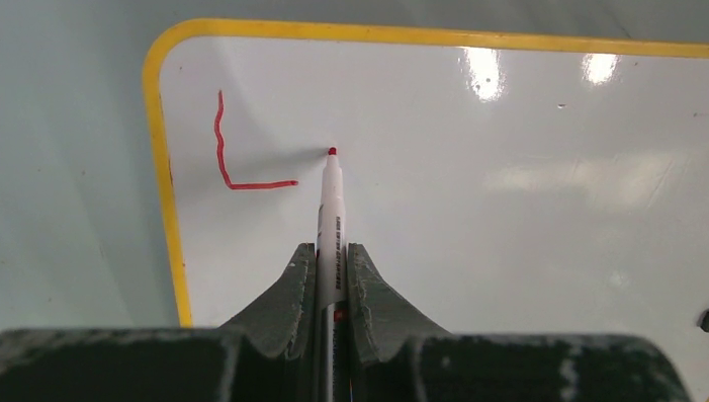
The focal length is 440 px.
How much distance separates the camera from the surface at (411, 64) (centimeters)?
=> 16.5 cm
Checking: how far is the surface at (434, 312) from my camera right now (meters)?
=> 0.227 m
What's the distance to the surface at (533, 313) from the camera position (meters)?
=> 0.239 m
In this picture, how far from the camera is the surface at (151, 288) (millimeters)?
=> 331 mm
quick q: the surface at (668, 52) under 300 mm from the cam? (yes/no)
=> yes
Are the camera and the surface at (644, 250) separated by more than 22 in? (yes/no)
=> no
